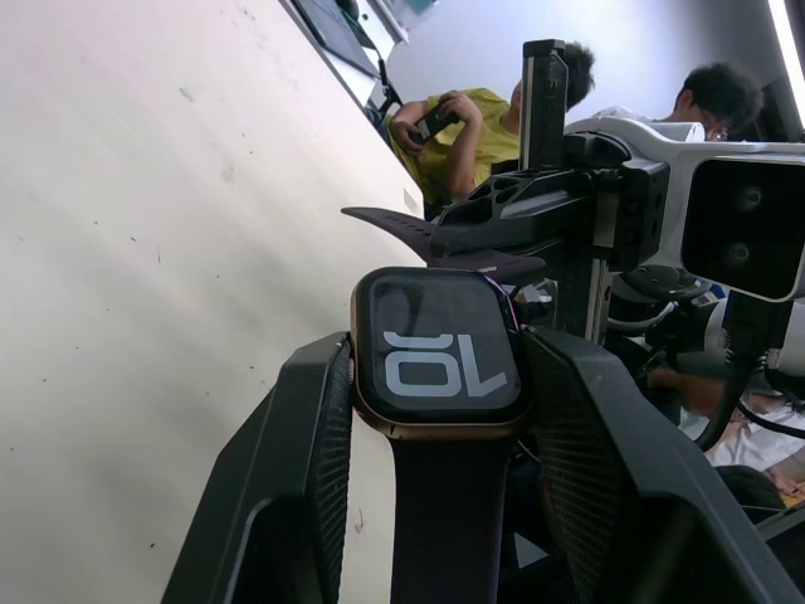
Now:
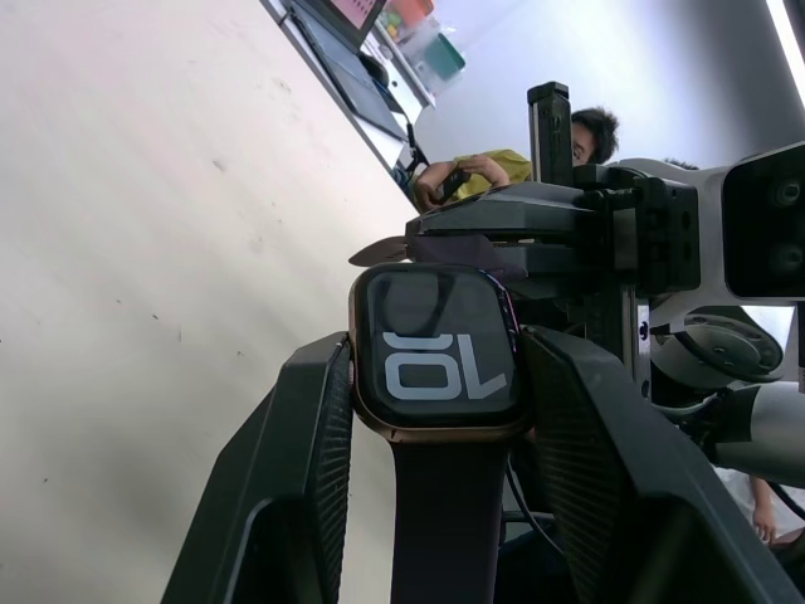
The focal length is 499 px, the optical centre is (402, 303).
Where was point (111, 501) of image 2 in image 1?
[107, 396]
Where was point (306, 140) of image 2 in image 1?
[274, 72]
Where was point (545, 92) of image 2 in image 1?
moved
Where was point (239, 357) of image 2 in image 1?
[218, 278]
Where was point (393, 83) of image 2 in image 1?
[363, 16]
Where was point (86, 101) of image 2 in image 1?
[43, 21]
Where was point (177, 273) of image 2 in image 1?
[153, 197]
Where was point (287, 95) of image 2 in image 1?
[252, 24]
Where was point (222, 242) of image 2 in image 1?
[194, 169]
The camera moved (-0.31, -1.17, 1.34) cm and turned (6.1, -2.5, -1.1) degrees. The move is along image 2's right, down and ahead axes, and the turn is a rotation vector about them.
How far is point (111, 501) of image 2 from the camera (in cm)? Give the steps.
Same point in image 1: (107, 396)
Lens distortion: small
Without the rotation = (107, 396) rotated by (-6.1, 2.5, 1.1) degrees = (127, 444)
Shift in y = 444 - 501 = -57 px
Pixels from centre = 444 - 303 = 141 px
Depth = (focal length × move down - pixels from centre × move ahead) / shift = (499 × (-1.17) - 141 × 1.34) / (-57) = (-583.83 - 188.94) / (-57) = -772.77 / (-57) = 13.6 cm
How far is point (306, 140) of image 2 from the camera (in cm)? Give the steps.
Same point in image 1: (274, 72)
Lens distortion: small
Without the rotation = (274, 72) rotated by (-6.1, 2.5, 1.1) degrees = (306, 134)
Shift in y = 134 - 140 = -6 px, too small to triangulate
Depth by eye ≈ 42.9 cm
